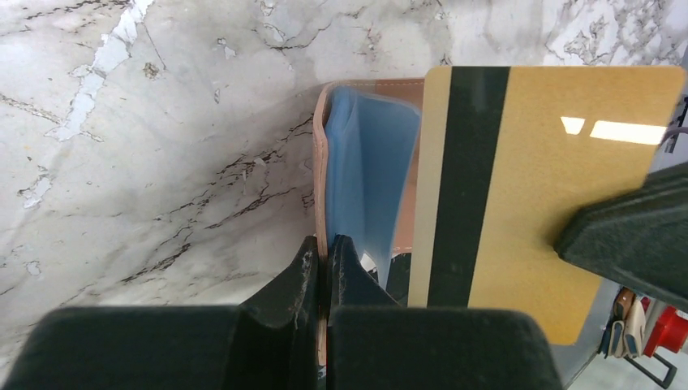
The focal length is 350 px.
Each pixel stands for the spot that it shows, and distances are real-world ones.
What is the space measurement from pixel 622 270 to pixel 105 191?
171mm

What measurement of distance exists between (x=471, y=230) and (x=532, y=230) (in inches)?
0.62

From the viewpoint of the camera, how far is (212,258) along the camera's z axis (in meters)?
0.170

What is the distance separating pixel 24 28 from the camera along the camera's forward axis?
0.353ft

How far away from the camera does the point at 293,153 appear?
0.580 feet

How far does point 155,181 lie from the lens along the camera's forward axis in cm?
14.3

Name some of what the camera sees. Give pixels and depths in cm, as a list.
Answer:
- gold-brown credit card [552,195]: 9.0 cm

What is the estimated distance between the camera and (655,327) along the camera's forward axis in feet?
3.575

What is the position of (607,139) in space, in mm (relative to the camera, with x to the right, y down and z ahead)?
(61, -14, 81)

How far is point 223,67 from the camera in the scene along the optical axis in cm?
14.4

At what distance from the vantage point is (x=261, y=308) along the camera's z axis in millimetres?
74

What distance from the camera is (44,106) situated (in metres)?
0.116

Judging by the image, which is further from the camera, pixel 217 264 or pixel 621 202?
pixel 217 264

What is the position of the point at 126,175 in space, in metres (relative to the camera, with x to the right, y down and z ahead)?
(-0.087, -0.009, 0.137)

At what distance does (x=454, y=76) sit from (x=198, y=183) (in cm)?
11.8

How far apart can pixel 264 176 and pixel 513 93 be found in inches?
4.78

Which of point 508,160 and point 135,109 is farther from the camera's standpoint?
point 135,109
